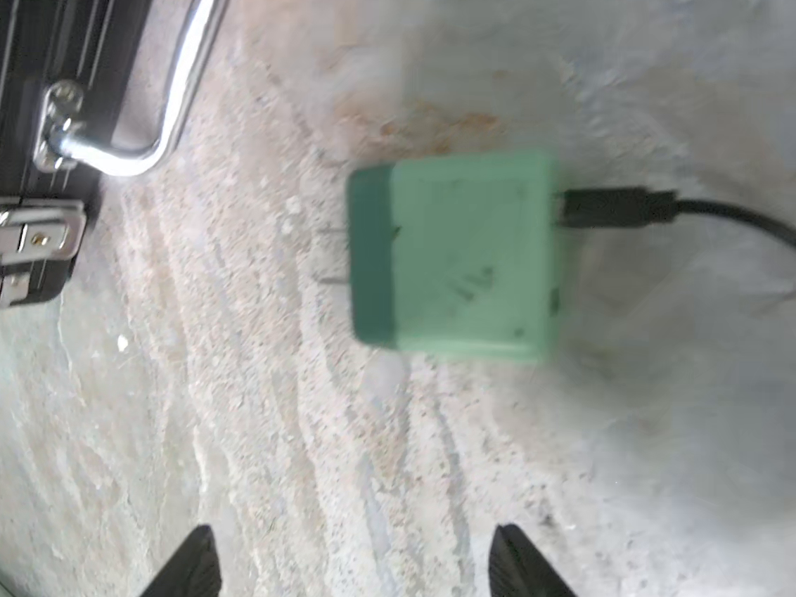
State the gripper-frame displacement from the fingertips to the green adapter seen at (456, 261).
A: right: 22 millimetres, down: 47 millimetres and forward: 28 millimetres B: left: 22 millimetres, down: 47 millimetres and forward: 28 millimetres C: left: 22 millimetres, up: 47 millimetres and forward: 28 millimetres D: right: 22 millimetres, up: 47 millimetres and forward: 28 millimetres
D: right: 22 millimetres, up: 47 millimetres and forward: 28 millimetres
